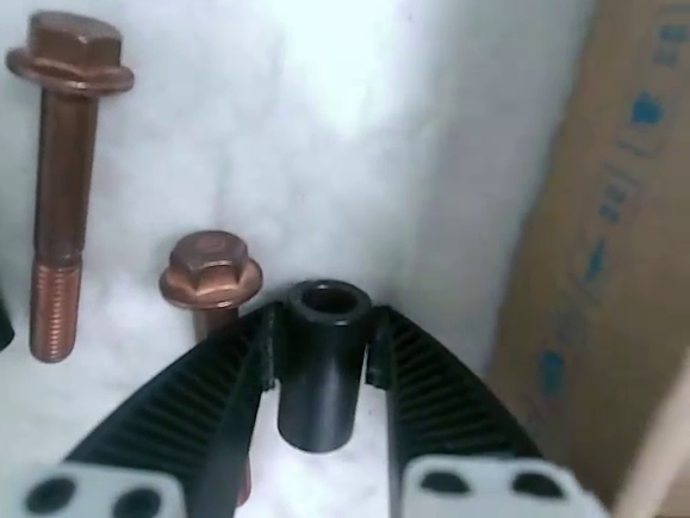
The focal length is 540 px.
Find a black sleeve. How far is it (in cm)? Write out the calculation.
Position in the image: (328, 368)
Endpoints: (277, 358), (361, 373)
Apparent size = √((361 − 277)² + (373 − 358)²) = 85 px
Physical size ≈ 1.8 cm
Depth = focal length × physical size / apparent size = 540 × 1.8 / 85 = 11.4 cm
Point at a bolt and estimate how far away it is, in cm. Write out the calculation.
Position in the image: (211, 273)
Endpoints: (175, 304), (247, 249)
Apparent size = √((247 − 175)² + (304 − 249)²) = 91 px
Physical size ≈ 1.7 cm
Depth = focal length × physical size / apparent size = 540 × 1.7 / 91 = 10.1 cm
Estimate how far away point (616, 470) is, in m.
0.07
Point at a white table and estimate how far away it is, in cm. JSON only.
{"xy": [321, 90], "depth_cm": 9.4}
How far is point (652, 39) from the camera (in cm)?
7.1
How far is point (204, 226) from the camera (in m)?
0.10
